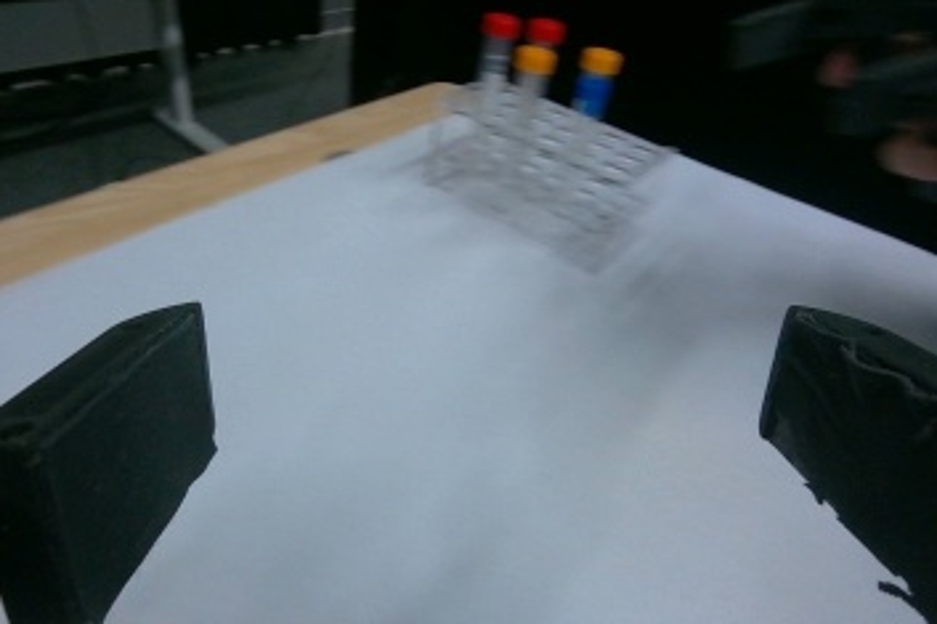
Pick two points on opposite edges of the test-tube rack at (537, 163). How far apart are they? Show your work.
Actual size ≈ 9.8 cm
Edge pixels: (506, 222), (567, 107)
Size in the image = √((567 - 506)² + (222 - 107)²) = 130 px
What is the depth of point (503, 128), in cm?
40.4
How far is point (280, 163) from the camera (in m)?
0.50
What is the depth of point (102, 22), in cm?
147.8
